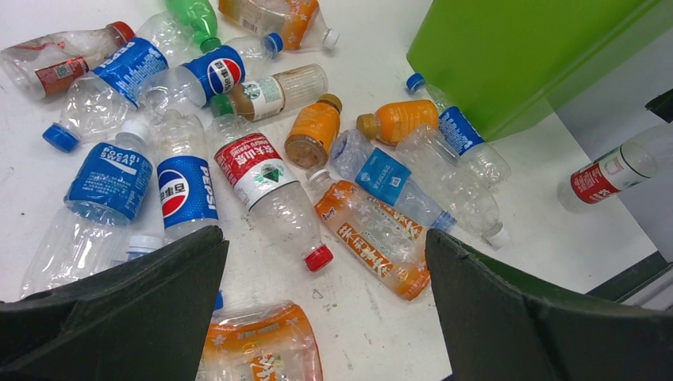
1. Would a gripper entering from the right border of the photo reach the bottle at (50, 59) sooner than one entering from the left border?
no
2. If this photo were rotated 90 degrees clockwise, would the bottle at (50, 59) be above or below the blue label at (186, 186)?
above
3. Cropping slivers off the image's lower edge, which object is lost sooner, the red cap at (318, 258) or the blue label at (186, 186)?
the red cap
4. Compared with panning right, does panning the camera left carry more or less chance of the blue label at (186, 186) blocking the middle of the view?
more
